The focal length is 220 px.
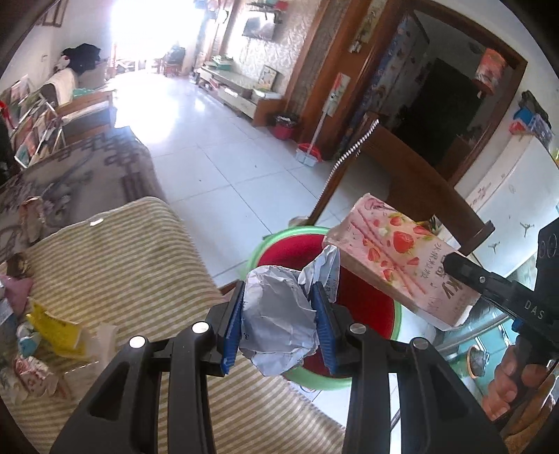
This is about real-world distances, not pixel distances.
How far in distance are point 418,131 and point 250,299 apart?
3.78 m

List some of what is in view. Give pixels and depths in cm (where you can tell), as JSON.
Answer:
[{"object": "striped cloth", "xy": [122, 258], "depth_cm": 25.0}, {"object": "box", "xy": [402, 255], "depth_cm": 17.7}, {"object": "crumpled silver foil wrapper", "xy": [280, 318], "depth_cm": 9.5}, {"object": "patterned tablecloth", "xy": [70, 175]}]

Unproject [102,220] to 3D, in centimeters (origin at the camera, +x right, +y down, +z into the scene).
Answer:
(-29.9, -2.6, 26.9)

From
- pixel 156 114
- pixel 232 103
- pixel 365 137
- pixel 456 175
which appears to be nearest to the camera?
pixel 365 137

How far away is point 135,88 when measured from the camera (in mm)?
2436

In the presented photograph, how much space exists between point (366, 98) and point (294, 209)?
4.696ft

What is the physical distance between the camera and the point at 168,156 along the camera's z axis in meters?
1.55

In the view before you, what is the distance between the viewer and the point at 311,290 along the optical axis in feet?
0.37

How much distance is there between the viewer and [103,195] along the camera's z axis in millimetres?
301

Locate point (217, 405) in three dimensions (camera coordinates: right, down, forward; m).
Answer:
(-0.071, 0.194, 0.180)

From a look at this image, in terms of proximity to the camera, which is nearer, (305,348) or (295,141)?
(305,348)

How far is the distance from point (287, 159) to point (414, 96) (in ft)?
8.47

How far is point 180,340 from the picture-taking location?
0.214 ft

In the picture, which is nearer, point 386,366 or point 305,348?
point 386,366

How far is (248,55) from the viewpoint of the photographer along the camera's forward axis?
228.6 centimetres

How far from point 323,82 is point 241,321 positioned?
2.31 m

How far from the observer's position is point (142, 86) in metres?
2.54

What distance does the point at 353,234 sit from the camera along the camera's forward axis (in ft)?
0.68
